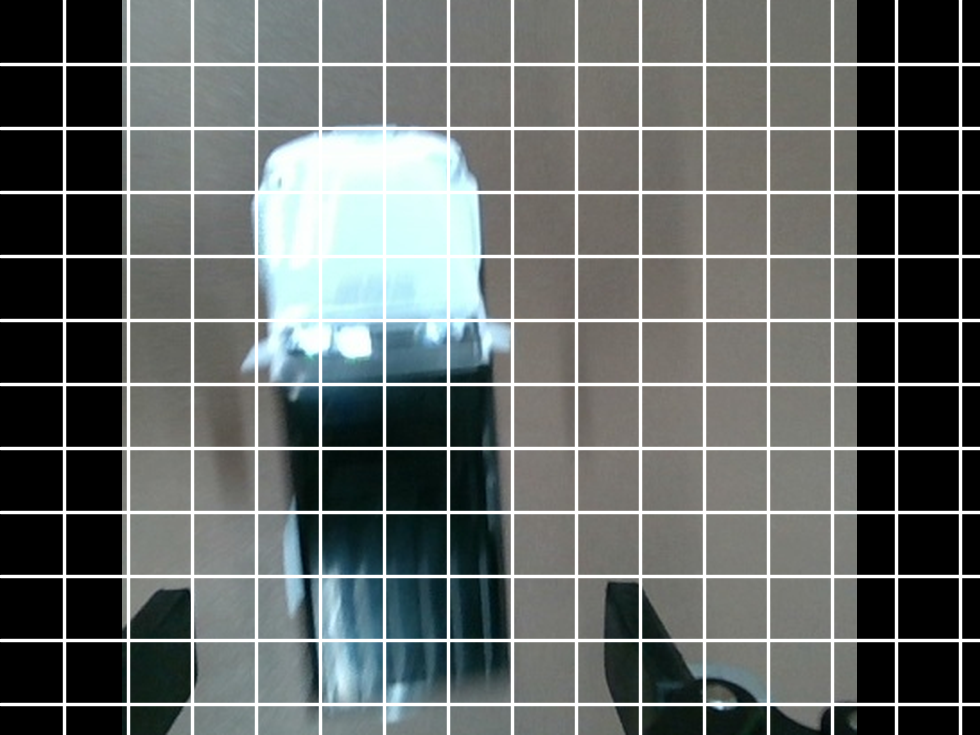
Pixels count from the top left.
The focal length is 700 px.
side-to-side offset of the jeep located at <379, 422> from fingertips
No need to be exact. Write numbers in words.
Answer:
left: four millimetres
